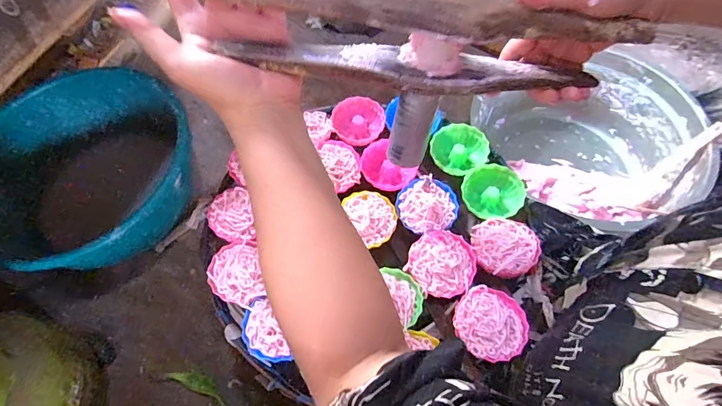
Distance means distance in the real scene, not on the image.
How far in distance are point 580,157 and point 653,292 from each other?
72.3 centimetres

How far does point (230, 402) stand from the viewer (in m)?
0.720

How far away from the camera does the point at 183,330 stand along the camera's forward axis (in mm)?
762

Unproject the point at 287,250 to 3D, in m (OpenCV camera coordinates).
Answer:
(-0.046, 0.029, 0.259)

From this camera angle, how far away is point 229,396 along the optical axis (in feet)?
2.380

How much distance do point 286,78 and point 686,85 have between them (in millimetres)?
1119

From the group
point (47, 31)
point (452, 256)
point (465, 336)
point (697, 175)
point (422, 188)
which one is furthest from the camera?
point (697, 175)

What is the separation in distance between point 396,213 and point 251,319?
0.560 ft

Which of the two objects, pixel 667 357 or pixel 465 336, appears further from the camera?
pixel 465 336

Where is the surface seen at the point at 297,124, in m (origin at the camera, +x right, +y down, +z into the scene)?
(-0.045, -0.056, 0.297)

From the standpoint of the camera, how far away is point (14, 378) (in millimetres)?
573

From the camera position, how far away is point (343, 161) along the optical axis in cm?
45.6

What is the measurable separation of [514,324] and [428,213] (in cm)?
12.7

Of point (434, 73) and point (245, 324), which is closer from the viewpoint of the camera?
point (434, 73)

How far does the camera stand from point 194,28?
11.41 inches

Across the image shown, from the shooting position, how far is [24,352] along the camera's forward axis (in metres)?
0.602

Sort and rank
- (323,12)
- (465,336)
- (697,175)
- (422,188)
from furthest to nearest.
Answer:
(697,175)
(422,188)
(465,336)
(323,12)

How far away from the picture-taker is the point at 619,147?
90.1 centimetres

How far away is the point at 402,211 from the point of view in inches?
16.71

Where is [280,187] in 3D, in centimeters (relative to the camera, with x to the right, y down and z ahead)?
(-5.3, -1.0, 27.3)

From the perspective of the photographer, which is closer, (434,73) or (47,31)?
(434,73)

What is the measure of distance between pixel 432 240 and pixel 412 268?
3.4 cm

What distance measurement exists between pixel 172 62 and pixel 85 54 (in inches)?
44.39
